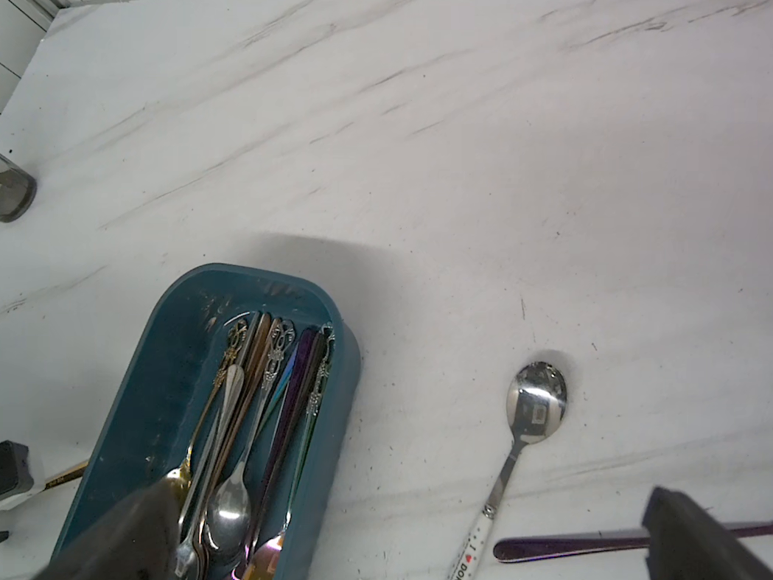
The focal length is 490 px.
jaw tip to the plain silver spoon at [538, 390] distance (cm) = 23
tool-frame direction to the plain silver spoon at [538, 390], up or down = down
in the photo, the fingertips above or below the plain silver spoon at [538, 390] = below
